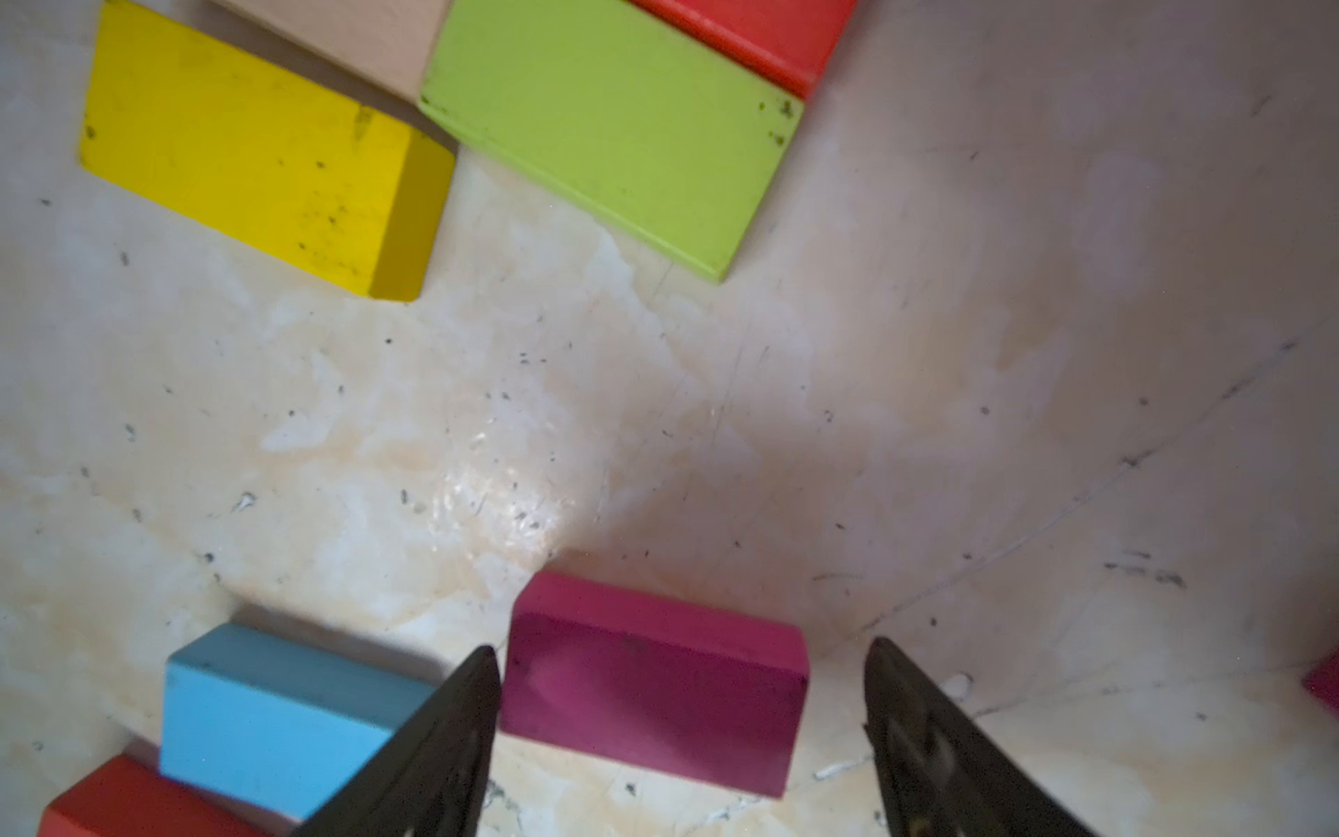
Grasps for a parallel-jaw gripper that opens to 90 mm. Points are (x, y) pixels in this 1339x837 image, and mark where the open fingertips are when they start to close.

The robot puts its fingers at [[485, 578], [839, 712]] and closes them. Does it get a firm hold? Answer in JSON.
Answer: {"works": true}

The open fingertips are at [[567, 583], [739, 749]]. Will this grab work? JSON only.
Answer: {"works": false, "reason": "too_narrow"}

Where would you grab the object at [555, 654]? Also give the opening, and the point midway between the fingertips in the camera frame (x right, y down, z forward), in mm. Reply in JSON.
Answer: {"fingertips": [[635, 774], [674, 550]], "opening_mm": 53, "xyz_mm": [-4, 54, 105]}

